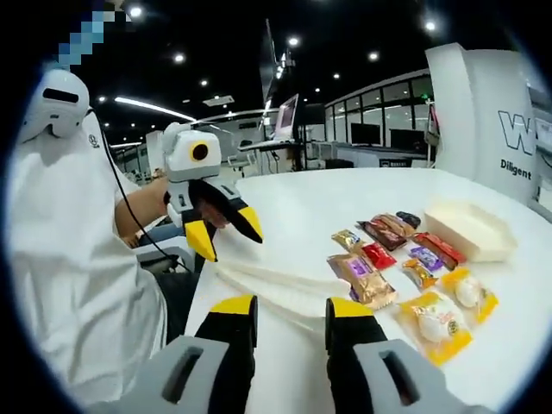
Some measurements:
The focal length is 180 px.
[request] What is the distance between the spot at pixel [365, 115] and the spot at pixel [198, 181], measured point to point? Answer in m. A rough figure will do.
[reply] About 5.09 metres.
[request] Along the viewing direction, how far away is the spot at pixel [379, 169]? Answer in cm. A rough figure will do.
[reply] Depth: 73 centimetres.
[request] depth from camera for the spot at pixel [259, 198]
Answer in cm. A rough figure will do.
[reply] I'd estimate 43 centimetres.
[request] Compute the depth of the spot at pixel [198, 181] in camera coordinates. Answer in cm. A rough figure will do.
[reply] It's roughly 23 centimetres from the lens.
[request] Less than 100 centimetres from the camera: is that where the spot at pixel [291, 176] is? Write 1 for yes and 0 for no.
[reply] 1
